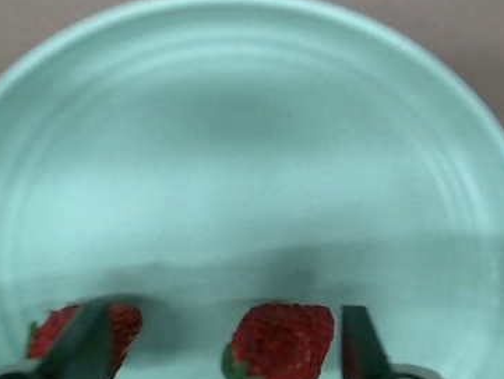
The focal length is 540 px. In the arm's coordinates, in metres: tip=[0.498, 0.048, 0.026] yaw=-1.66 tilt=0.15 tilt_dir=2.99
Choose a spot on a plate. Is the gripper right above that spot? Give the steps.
Plate: pixel (225, 48)
Where the gripper would land: (229, 281)
Error right in the image ≈ 0.002 m
Error up in the image ≈ 0.082 m
Image right, in the arm's axes = (cos(yaw), sin(yaw)) = (cos(-1.66), sin(-1.66)) = (-0.089, -0.996)
Image up, in the arm's axes = (-sin(yaw), cos(yaw)) = (0.996, -0.089)
Move = error right × image right + error up × image up = 0.002 × (-0.089, -0.996) + 0.082 × (0.996, -0.089) = (0.081, -0.009) m
Target = tip + move = (0.498, 0.048) + (0.081, -0.009) = (0.579, 0.039) m
Distance to move = √(0.081² + (-0.009)²) = 0.081 m
Lined up (within 0.02 m)? 0.081 ≥ 0.02, so no
